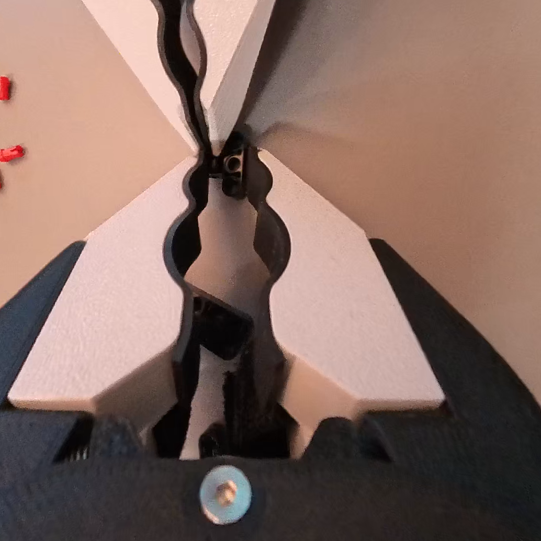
Prompt: Is the separation between point (301, 27) and the camera under 300 mm? Reply YES or NO.
Response: YES

Prompt: Is point (339, 502) more than 33 mm from where the picture was taken? Reply YES or NO.
Response: YES

Prompt: Order point (0, 375) and point (326, 7) by distance to the camera: which is closest?
Response: That's point (0, 375).

